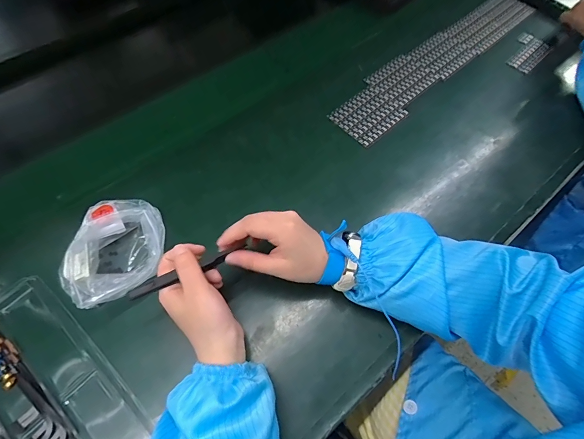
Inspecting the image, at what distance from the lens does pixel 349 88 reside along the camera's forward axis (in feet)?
1.713

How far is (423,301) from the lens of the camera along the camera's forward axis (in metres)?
0.323

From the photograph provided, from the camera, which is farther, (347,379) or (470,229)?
(470,229)

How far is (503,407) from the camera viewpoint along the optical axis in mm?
480

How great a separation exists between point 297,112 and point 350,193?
0.164 meters

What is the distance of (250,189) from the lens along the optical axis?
1.532 ft

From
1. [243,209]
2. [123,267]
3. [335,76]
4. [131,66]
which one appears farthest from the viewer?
[131,66]

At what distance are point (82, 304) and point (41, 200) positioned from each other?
211 mm

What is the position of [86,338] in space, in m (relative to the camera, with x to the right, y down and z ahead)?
(-0.217, 0.125, 0.351)

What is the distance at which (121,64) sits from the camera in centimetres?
83.2

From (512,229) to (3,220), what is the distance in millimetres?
645

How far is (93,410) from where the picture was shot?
12.72 inches

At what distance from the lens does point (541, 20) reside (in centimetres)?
61.6

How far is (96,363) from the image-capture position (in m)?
0.338

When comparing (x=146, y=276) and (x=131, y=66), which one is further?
(x=131, y=66)

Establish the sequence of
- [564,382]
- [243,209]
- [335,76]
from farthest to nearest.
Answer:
[335,76] > [243,209] > [564,382]

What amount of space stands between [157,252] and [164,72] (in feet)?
2.391

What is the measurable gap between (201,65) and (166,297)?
846mm

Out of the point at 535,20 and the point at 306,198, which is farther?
the point at 535,20

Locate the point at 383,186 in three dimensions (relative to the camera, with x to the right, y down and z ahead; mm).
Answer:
(125, -45, 443)

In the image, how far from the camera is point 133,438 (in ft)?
1.042

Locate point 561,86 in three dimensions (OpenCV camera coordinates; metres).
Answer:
(0.450, -0.221, 0.537)

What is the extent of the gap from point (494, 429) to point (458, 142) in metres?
0.397
